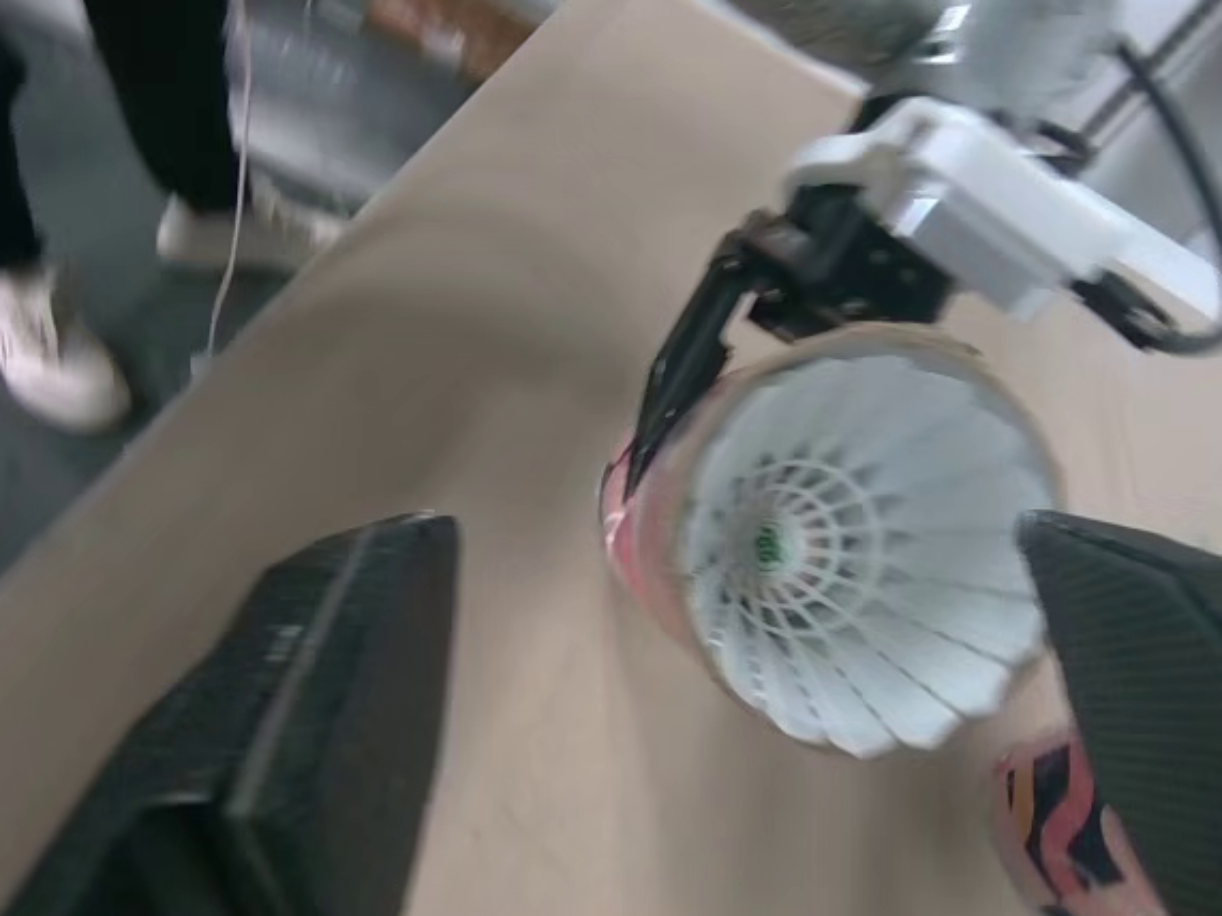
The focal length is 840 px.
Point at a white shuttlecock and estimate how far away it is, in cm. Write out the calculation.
Location: (863, 608)
Edge pixels: (839, 747), (887, 356)
Apparent size = √((887 - 839)² + (747 - 356)²) = 394 px
Actual size ≈ 7.3 cm
Distance = focal length × actual size / apparent size = 840 × 7.3 / 394 = 15.6 cm
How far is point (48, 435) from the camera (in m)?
1.016
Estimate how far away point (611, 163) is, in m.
0.400
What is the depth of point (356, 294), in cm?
28.4
